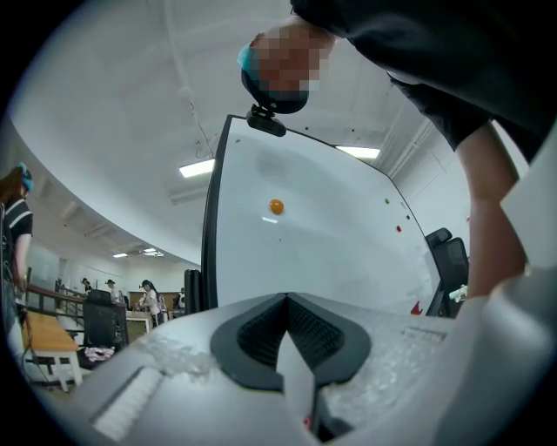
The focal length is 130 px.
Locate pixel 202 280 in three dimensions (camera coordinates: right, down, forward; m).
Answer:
(-0.106, 0.075, 0.155)

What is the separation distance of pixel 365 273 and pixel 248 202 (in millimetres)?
312

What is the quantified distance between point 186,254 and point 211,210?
412.8 cm

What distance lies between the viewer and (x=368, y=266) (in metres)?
0.288

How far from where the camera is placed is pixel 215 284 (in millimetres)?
161

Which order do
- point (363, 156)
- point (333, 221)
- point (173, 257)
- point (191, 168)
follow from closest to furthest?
point (333, 221) < point (191, 168) < point (363, 156) < point (173, 257)

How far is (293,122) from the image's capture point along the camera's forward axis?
2.058 metres

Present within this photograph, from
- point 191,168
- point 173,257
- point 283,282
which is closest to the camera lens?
point 283,282

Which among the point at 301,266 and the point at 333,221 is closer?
the point at 301,266

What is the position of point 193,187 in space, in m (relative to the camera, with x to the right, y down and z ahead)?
(-2.067, -0.892, 2.716)

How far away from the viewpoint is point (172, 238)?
9.665 feet

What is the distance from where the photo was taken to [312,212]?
0.303m

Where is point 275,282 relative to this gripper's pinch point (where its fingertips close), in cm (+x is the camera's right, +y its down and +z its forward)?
(-1.7, 3.6, 8.5)

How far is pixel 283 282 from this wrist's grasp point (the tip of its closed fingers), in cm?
9.7

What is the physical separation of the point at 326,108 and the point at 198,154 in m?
2.564

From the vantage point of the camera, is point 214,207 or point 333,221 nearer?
point 214,207

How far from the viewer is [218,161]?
0.273m

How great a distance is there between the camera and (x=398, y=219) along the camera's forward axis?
52.5 cm

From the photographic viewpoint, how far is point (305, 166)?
1.306ft

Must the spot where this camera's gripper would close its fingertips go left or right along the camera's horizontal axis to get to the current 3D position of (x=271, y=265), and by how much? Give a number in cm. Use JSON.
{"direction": "left", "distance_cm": 2.3}

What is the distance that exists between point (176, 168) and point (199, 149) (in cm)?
74.5

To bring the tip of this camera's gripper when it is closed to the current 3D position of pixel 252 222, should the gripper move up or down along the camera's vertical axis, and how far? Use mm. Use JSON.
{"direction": "up", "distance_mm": 58}

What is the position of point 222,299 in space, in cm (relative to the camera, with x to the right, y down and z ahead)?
(-7.9, 10.0, 15.6)

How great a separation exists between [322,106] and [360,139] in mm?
1287

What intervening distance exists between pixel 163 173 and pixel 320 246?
138.61 inches

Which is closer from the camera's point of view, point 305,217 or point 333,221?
point 305,217

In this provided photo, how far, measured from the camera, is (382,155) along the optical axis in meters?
2.460
